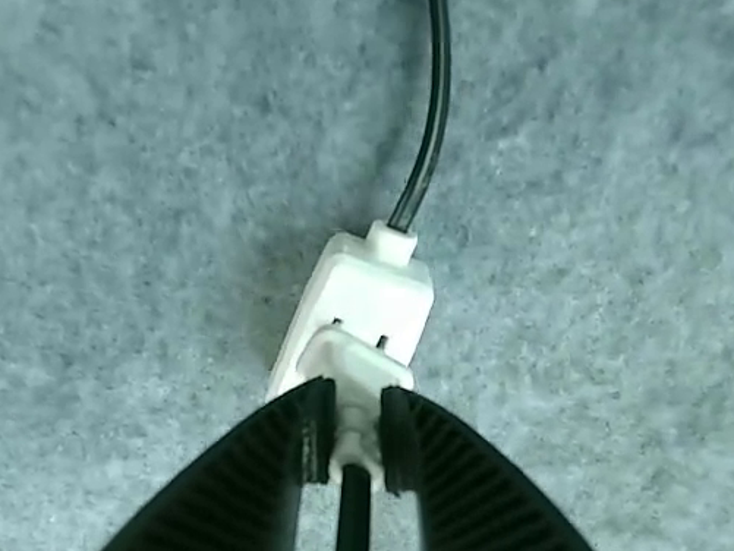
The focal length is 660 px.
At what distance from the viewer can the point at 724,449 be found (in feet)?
0.627

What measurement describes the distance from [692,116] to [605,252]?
0.124 ft

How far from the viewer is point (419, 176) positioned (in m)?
0.150

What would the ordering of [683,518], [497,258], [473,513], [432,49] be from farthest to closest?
[683,518]
[497,258]
[432,49]
[473,513]

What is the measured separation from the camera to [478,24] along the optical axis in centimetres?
14.5

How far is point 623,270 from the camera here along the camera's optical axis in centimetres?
16.9

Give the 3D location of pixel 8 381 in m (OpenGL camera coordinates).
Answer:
(-0.095, -0.028, -0.181)

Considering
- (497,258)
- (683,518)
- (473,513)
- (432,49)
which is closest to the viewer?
(473,513)

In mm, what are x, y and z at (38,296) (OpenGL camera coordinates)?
(-82, -5, -172)

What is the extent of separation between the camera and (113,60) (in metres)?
0.149

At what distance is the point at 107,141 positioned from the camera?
6.15 inches

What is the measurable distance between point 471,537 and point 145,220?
0.369 feet

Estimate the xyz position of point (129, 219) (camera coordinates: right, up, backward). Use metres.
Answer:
(-0.057, 0.014, -0.164)

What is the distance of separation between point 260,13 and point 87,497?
5.65 inches

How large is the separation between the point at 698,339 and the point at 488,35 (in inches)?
3.92

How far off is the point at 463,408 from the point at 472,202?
6.0 centimetres

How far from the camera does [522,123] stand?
0.154 metres

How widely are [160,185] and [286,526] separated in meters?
0.093

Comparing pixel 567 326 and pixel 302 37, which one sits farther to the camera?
pixel 567 326

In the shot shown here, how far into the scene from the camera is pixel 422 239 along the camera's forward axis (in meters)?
0.165

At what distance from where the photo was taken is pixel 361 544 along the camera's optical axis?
0.336 feet

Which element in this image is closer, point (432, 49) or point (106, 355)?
point (432, 49)

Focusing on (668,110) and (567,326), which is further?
(567,326)
